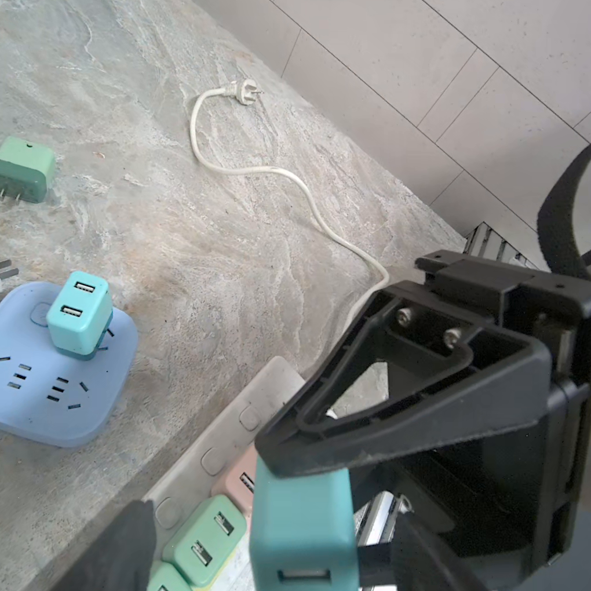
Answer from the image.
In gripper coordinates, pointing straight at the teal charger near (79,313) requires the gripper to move down.
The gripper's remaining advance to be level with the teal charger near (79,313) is 0.159 m.
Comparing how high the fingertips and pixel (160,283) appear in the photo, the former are lower.
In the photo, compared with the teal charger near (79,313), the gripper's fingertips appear lower.
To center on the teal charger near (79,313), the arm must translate left.
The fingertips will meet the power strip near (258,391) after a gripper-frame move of 0.008 m left, 0.121 m down and 0.192 m forward.
